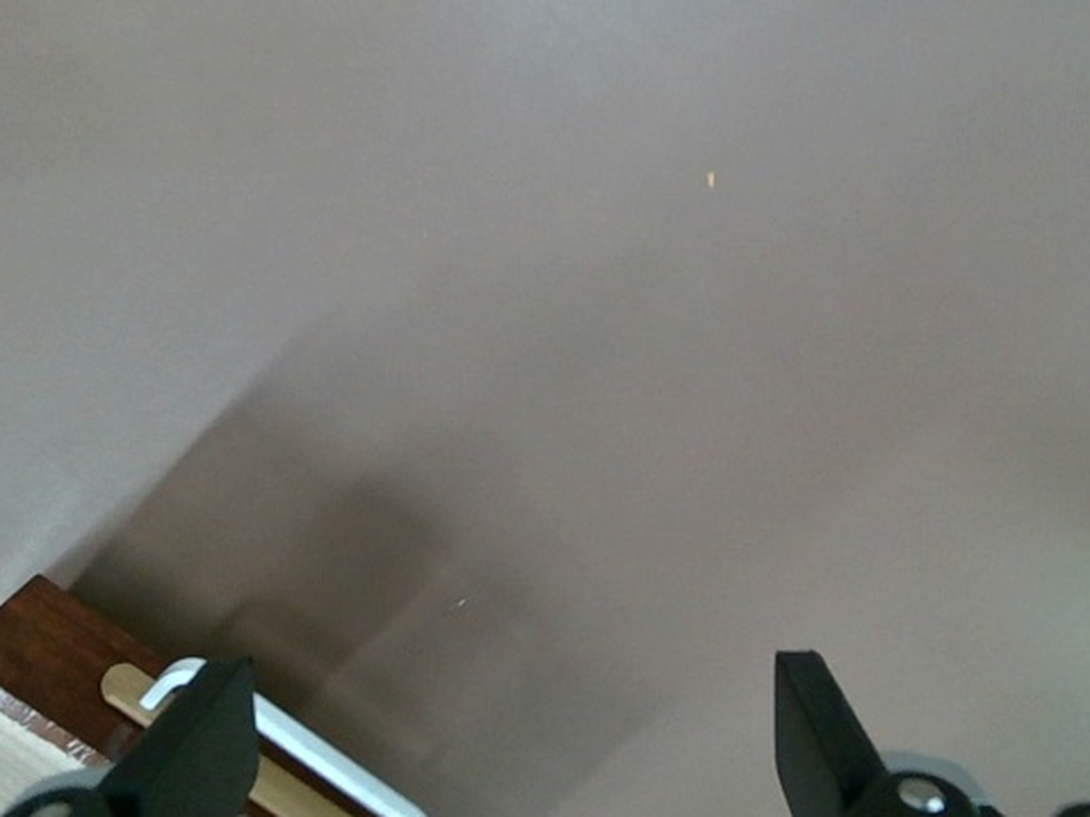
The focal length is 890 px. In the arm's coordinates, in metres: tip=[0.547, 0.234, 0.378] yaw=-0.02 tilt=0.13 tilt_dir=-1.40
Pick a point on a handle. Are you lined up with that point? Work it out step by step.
Handle: at (320, 756)
Where the gripper would land: (535, 299)
Error right in the picture ≈ -0.110 m
Error up in the picture ≈ -0.201 m
Picture right, in the arm's axes = (cos(yaw), sin(yaw)) = (cos(-0.02), sin(-0.02)) = (1.000, -0.020)
Picture up, in the arm's axes = (-sin(yaw), cos(yaw)) = (0.020, 1.000)
Move = error right * picture right + error up * picture up = -0.110 * (1.000, -0.020) + (-0.201) * (0.020, 1.000) = (-0.114, -0.199) m
Goal = tip + move = (0.547, 0.234) + (-0.114, -0.199) = (0.433, 0.035) m
Distance to move = sqrt((-0.114)^2 + (-0.199)^2) = 0.229 m
Lined up (within 0.02 m)? 0.229 >= 0.02, so no
